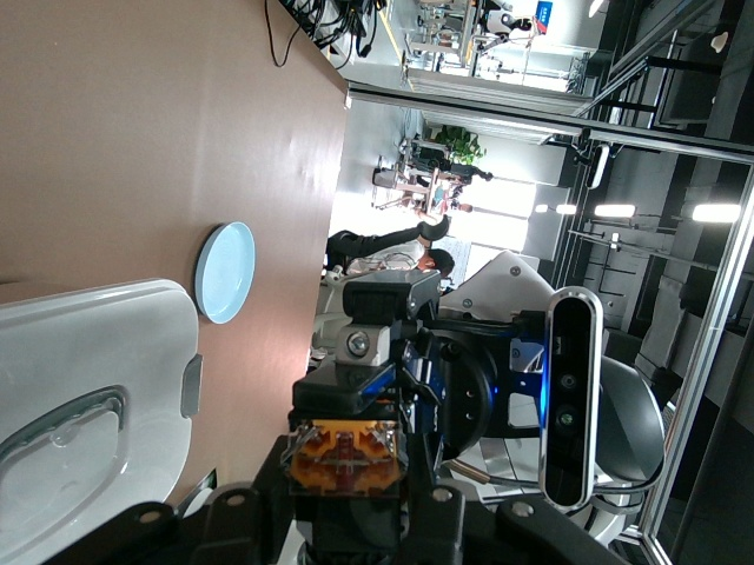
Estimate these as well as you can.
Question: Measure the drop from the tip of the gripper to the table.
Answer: 37 centimetres

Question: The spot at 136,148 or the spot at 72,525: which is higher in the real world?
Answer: the spot at 72,525

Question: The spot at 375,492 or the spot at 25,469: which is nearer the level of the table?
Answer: the spot at 25,469

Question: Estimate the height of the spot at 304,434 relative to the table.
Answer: 36 centimetres

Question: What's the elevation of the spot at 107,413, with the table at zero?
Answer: 15 centimetres

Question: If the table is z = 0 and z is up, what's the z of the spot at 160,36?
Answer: 0 centimetres

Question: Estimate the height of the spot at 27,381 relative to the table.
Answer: 15 centimetres

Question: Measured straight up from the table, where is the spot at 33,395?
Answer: 15 centimetres

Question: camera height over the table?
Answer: 39 centimetres

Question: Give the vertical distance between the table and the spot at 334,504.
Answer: 38 centimetres

